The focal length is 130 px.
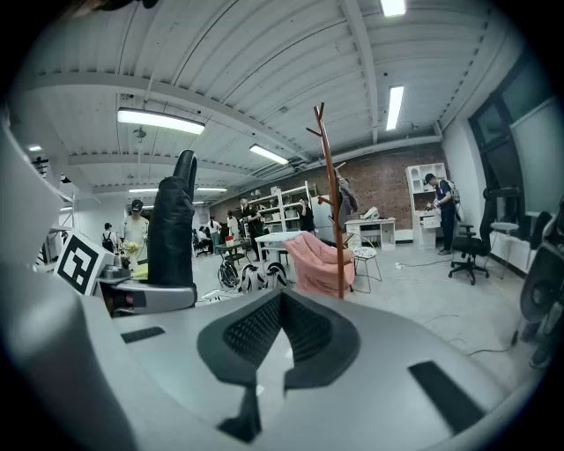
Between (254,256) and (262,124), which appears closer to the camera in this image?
(262,124)

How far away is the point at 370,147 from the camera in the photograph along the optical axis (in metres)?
2.698

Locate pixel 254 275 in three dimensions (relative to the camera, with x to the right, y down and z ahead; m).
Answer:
(-0.421, 0.762, 1.858)

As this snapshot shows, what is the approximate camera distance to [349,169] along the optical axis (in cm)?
336.3

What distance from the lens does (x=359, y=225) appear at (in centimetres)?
304.8

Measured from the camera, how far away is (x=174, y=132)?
5.447 ft

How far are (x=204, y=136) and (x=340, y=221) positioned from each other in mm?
2843

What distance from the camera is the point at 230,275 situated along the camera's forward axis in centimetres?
213.1

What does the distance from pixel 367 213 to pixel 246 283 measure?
3045 millimetres

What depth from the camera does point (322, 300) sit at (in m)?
0.084

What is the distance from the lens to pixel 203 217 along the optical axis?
15.674 feet

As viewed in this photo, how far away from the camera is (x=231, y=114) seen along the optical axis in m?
1.593

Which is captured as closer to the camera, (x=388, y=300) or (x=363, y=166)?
(x=388, y=300)

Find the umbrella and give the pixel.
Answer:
(172, 230)

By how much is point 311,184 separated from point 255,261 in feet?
9.262

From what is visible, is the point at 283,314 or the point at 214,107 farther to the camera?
the point at 214,107

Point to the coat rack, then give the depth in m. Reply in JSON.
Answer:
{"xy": [331, 203], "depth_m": 0.640}

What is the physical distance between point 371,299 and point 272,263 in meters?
1.400

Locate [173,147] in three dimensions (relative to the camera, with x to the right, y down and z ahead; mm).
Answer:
(-2260, -1567, 2054)
